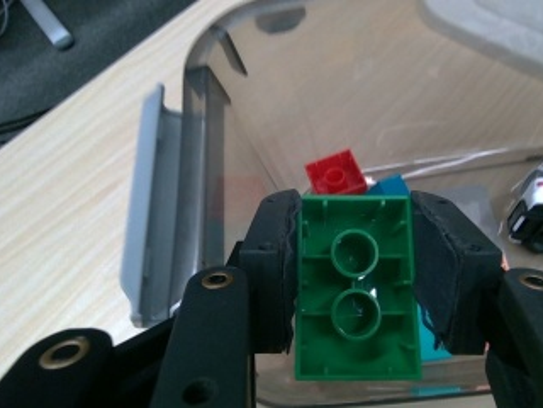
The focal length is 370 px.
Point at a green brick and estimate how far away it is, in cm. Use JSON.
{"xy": [355, 317], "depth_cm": 9.4}
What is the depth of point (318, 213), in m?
0.106
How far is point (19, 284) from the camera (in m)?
0.256
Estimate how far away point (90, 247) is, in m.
0.262
